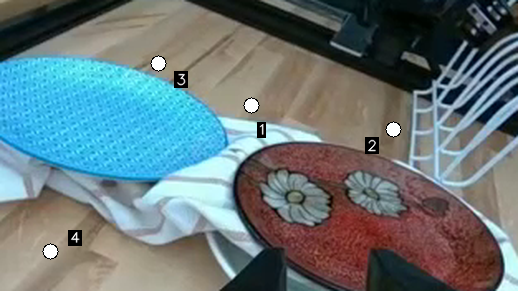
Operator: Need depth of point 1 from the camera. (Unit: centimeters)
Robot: 62.3 cm
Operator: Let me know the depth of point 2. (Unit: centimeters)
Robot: 68.2 cm
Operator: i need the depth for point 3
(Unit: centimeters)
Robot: 64.2 cm
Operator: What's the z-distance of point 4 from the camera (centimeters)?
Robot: 36.6 cm
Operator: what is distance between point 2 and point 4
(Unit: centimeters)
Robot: 45.5 cm
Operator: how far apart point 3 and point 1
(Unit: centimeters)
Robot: 12.2 cm
